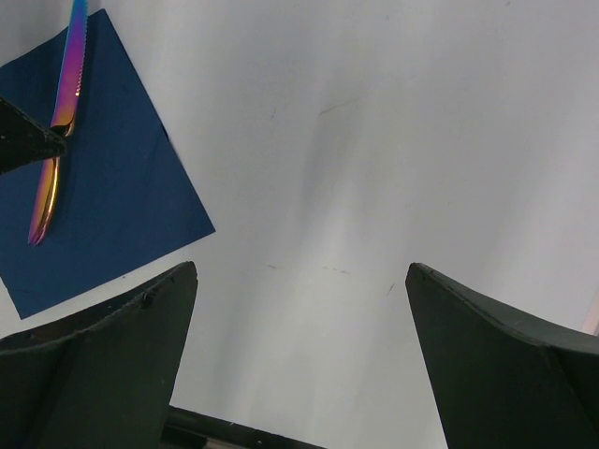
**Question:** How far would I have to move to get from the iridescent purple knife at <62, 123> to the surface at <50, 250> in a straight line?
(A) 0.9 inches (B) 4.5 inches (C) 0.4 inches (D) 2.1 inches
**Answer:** (B)

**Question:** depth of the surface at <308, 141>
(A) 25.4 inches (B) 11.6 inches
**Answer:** (B)

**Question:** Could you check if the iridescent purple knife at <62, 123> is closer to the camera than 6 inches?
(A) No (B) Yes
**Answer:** (A)

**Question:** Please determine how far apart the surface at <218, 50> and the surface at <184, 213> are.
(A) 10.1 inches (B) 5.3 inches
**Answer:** (B)

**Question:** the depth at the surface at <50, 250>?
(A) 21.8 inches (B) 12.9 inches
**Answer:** (B)

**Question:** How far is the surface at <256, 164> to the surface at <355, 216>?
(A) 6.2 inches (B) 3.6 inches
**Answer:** (B)

